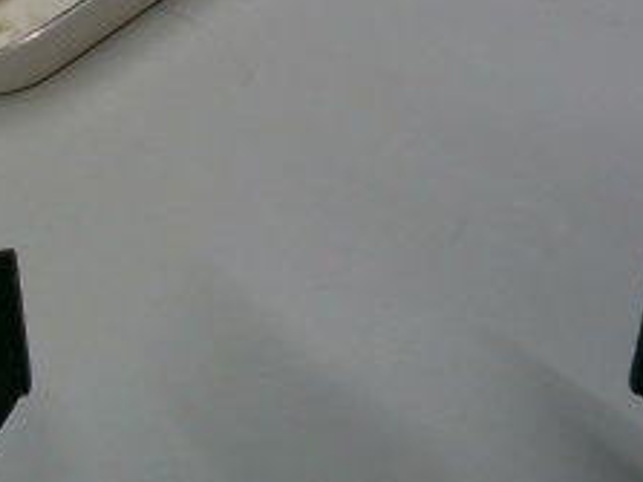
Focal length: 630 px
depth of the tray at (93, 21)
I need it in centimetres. 18.6 centimetres or so.
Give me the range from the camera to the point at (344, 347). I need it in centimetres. 12.7 centimetres.
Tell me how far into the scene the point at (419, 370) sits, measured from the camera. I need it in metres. The camera is 0.123 metres from the point at (419, 370).
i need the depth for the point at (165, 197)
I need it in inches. 6.1 inches, roughly.
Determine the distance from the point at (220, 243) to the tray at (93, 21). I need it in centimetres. Best guess: 9.2 centimetres.
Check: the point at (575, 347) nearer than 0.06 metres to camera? No.
